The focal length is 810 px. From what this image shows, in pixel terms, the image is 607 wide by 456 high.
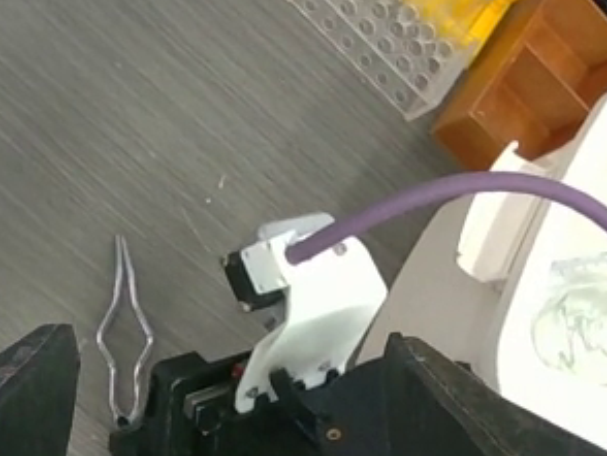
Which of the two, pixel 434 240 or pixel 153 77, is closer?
pixel 153 77

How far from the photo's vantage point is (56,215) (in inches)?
18.89

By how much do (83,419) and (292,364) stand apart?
0.193 metres

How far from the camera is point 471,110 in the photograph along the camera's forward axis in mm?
593

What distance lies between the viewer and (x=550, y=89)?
65.1cm

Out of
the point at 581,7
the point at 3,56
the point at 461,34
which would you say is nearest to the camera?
the point at 3,56

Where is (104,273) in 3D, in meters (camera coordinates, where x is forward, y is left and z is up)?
(0.487, 0.122, -0.028)

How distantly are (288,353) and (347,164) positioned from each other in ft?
0.944

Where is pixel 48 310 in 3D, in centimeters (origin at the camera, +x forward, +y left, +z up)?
(46.5, 15.0, -4.9)

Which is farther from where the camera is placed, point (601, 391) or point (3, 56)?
point (601, 391)

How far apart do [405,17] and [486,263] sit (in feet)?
0.795

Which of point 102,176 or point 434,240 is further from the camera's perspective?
point 434,240

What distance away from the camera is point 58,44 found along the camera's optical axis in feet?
1.649

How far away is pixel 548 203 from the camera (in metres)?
0.432

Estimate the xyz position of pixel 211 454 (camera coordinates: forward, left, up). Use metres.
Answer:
(0.322, 0.037, -0.092)

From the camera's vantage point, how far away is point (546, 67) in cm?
63.5

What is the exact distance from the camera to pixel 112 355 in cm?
47.8

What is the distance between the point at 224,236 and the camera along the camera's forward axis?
0.530 meters

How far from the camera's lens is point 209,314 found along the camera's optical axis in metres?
0.514

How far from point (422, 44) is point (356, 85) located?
5.7 centimetres

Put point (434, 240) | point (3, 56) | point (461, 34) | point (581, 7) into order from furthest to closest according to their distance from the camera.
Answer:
point (581, 7) → point (461, 34) → point (434, 240) → point (3, 56)

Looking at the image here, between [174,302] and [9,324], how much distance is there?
0.102m

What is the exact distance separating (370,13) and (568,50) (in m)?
0.213
